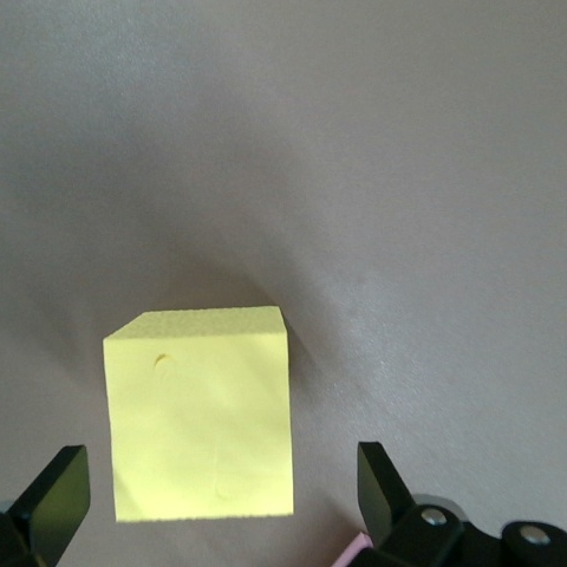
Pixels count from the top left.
the yellow block relative offset (hand frame) ... 0.01 meters to the left, 0.03 meters up and 0.01 meters back.
